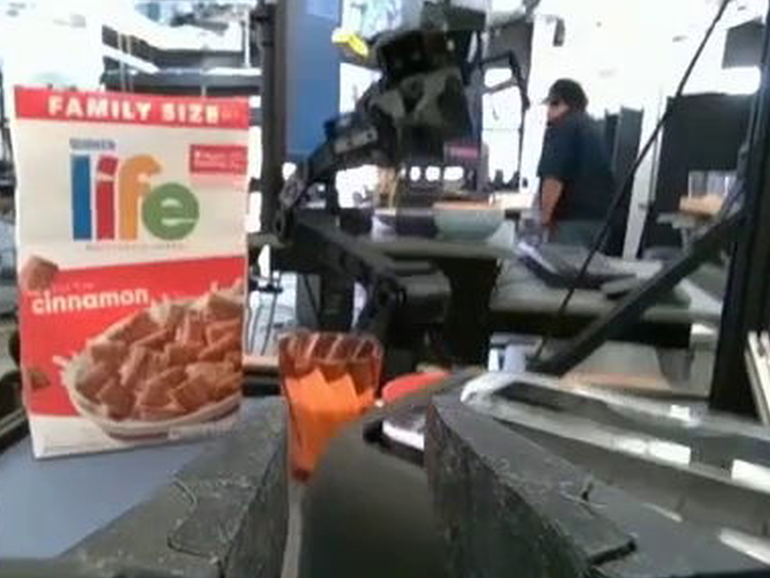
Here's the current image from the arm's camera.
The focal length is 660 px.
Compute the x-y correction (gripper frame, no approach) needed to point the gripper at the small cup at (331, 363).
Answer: 0.4in to the right, then 6.1in down.
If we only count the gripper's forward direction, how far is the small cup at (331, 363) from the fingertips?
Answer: 15.2in.
